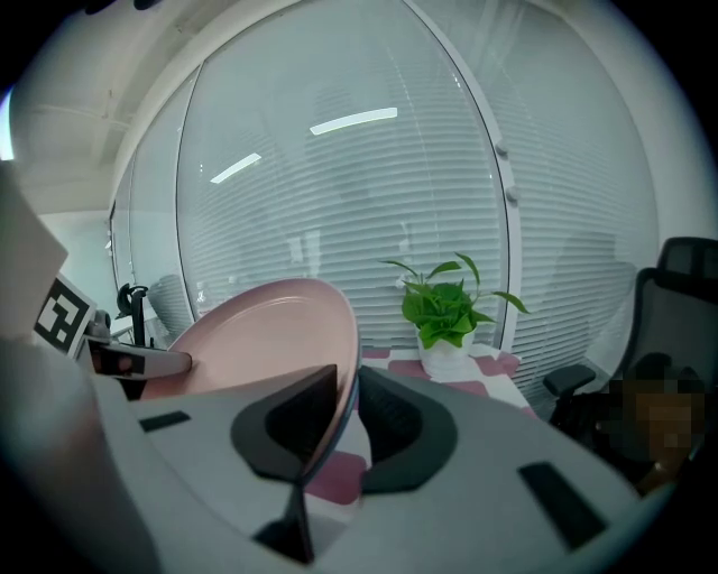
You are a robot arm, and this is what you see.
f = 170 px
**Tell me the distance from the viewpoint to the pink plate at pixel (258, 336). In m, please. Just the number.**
0.169

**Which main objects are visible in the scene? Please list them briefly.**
Plate, potted plant, office chair, window blinds, gripper

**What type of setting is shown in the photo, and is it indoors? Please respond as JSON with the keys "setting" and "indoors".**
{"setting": "office-like room", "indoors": true}

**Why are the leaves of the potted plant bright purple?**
The leaves of the potted plant are green, not purple.

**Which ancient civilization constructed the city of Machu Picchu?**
The Inca civilization

